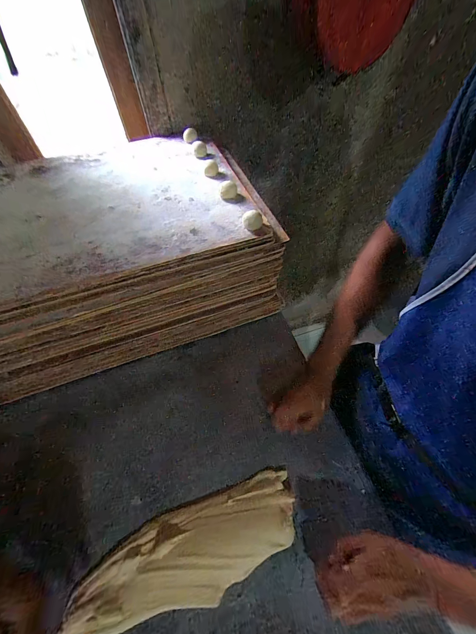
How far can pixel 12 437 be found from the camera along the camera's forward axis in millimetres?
445

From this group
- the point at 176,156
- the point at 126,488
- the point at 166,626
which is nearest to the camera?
the point at 166,626

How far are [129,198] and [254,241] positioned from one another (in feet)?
0.859

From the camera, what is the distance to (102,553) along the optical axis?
1.217 ft

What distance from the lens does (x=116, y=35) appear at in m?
0.401

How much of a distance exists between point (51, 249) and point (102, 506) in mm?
410

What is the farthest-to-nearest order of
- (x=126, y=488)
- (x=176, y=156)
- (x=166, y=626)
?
(x=176, y=156)
(x=126, y=488)
(x=166, y=626)

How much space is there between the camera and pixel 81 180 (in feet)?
1.789

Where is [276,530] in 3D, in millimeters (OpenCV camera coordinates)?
(54, 297, 366)

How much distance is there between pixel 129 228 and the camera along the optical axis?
44.4 centimetres

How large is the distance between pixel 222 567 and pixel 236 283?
1.358 feet

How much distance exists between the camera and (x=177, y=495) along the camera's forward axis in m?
0.404

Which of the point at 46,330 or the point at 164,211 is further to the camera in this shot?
the point at 164,211

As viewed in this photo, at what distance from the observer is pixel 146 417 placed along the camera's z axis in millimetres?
476

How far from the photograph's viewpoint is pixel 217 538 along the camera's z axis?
0.361 m

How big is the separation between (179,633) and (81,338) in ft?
1.383

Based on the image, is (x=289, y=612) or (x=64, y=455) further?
(x=64, y=455)

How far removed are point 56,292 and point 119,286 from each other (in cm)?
8.3

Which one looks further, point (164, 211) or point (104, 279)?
point (164, 211)

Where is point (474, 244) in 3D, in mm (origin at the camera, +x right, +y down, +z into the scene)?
(331, -102, 370)

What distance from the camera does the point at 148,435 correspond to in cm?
45.9

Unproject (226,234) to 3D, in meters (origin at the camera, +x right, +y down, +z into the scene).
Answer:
(-0.018, -0.132, 0.425)

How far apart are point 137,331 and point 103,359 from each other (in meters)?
0.096
